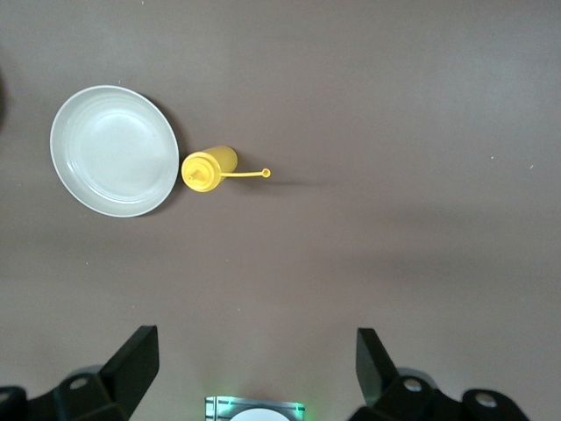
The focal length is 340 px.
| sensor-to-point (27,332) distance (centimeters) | 63.0 |
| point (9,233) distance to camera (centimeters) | 57.9 |
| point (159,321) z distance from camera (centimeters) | 61.7 |
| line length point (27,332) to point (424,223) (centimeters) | 74.3 |
